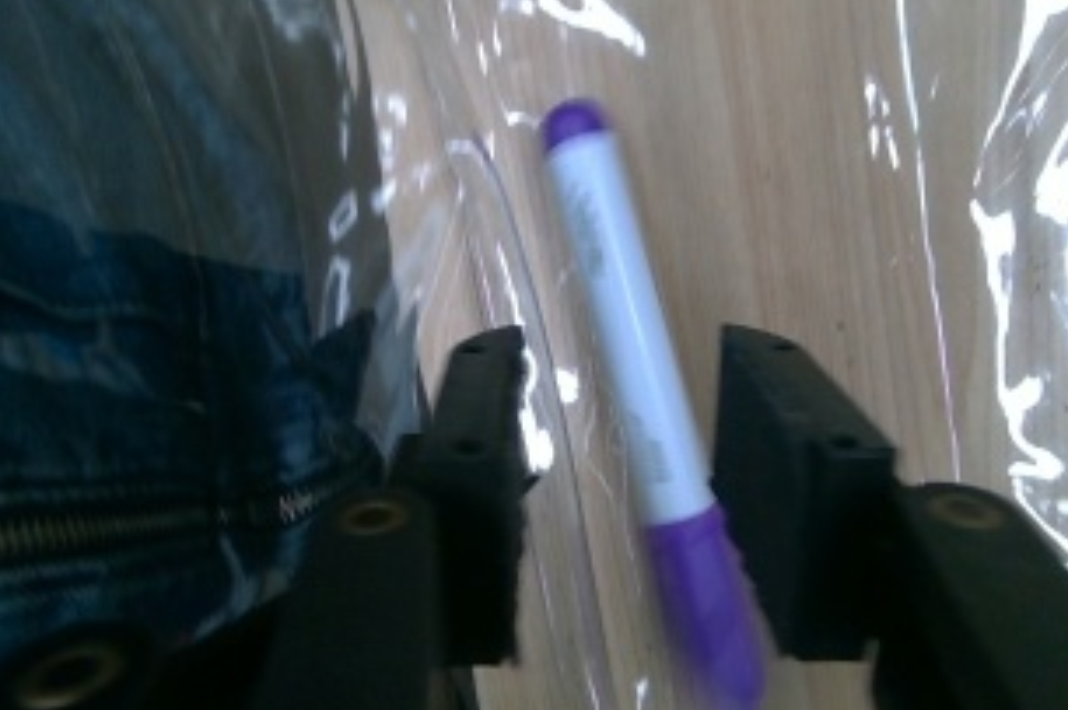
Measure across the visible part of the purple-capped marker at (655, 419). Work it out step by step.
True span ≈ 1.4 cm
Edge pixels: (623, 428), (688, 411)
Span in the image = √((688 − 623)² + (428 − 411)²) = 67 px
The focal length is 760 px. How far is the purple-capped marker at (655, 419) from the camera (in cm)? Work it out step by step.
Distance from the camera = focal length × true span / span in the image = 760 × 1.4 / 67 = 15.9 cm
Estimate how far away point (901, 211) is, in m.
0.164
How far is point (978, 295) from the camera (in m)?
0.163
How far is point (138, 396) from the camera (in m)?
0.179
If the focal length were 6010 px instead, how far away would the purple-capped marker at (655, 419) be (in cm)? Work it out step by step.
Distance from the camera = focal length × true span / span in the image = 6010 × 1.4 / 67 = 125.6 cm
